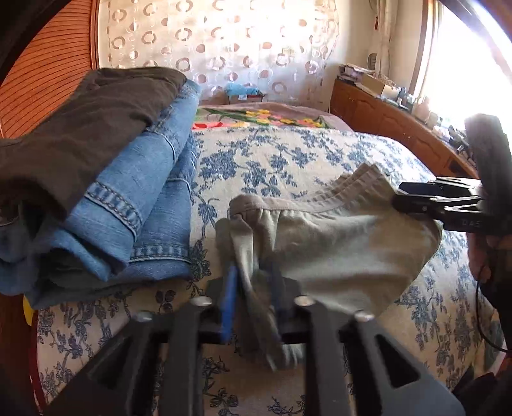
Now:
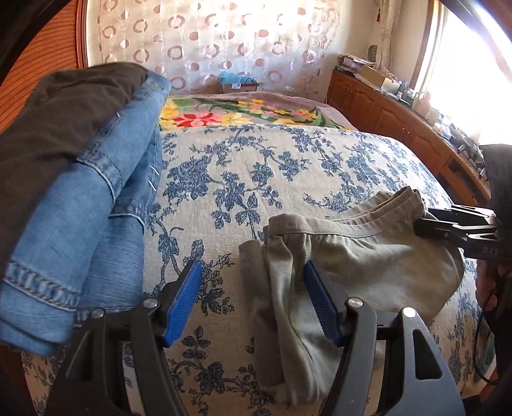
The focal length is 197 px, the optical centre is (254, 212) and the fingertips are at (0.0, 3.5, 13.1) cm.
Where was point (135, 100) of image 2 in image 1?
[179, 98]
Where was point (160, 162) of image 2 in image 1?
[195, 151]
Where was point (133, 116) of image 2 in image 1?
[182, 108]
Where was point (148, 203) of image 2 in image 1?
[191, 176]
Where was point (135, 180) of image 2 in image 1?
[182, 157]
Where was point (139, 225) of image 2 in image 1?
[187, 189]
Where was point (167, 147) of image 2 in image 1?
[197, 142]
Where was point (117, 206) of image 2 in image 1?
[171, 174]
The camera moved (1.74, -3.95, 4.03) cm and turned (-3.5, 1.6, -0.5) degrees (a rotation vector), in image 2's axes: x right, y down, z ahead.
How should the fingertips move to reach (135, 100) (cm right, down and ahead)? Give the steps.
Same point in image 1: (179, 98)
Lens distortion: too large to triangulate
Depth ≈ 12.1 cm
Right of the camera ≈ -9.9 cm
Down from the camera ≈ -9.2 cm
From the fingertips = (right, down, depth) − fingertips = (-9.9, -9.2, 12.1) − (0.0, 3.5, 13.1) = (-9.9, -12.7, -1.0) cm
Between the fingers? no
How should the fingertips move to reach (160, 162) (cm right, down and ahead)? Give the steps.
Same point in image 1: (195, 151)
Lens distortion: too large to triangulate
Depth ≈ 17.5 cm
Right of the camera ≈ -9.4 cm
Down from the camera ≈ -4.9 cm
From the fingertips = (right, down, depth) − fingertips = (-9.4, -4.9, 17.5) − (0.0, 3.5, 13.1) = (-9.4, -8.4, 4.4) cm
Between the fingers? no
